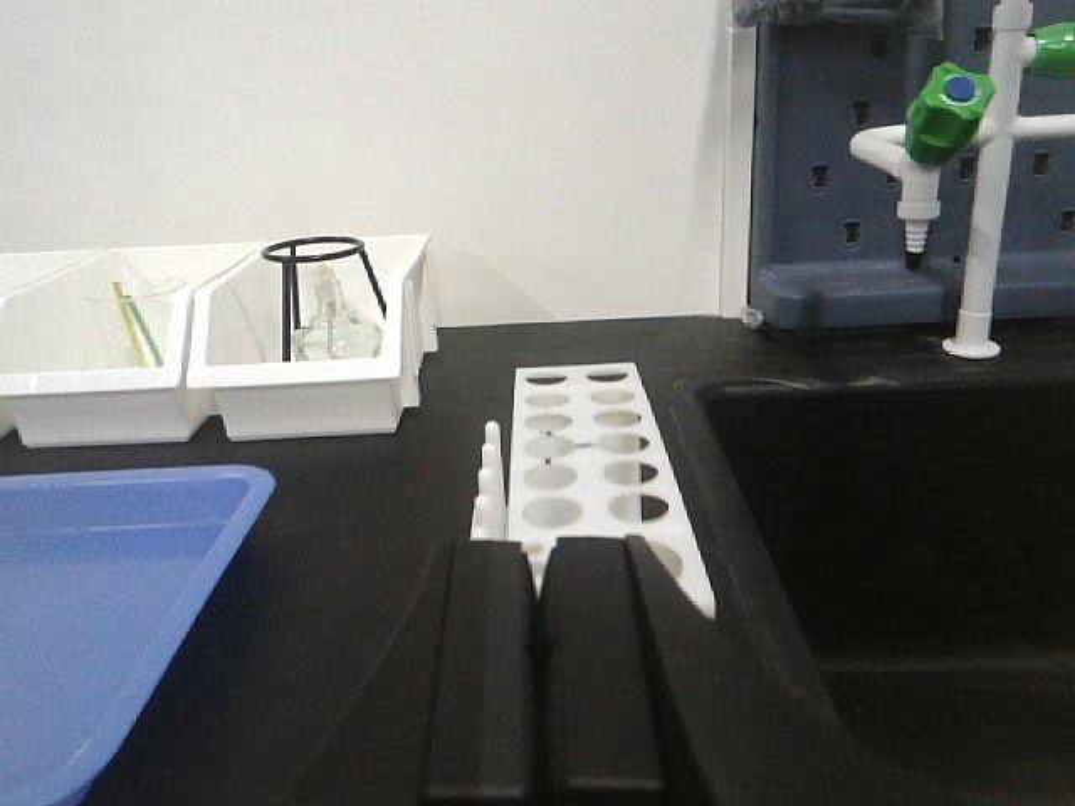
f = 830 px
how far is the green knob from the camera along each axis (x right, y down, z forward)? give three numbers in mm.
231, -151, 472
